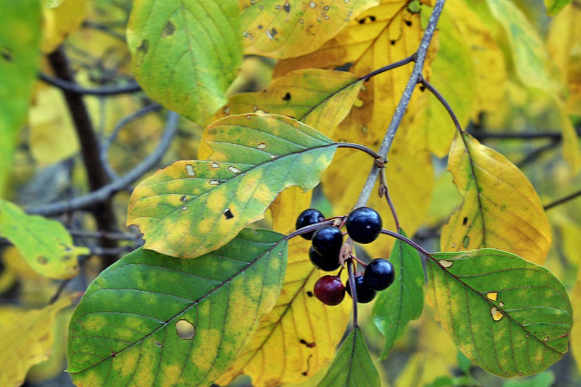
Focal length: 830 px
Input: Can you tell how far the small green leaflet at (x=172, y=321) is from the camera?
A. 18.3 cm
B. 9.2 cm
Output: A
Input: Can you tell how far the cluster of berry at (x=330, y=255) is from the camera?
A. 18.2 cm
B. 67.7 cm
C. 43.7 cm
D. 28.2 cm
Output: A
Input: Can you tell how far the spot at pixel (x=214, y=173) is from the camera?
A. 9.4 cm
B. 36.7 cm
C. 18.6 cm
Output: C
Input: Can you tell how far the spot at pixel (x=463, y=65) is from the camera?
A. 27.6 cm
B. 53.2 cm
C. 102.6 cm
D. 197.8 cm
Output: A
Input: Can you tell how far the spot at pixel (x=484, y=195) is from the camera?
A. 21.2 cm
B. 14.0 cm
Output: A
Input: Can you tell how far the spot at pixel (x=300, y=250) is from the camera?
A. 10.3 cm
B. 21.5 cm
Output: B
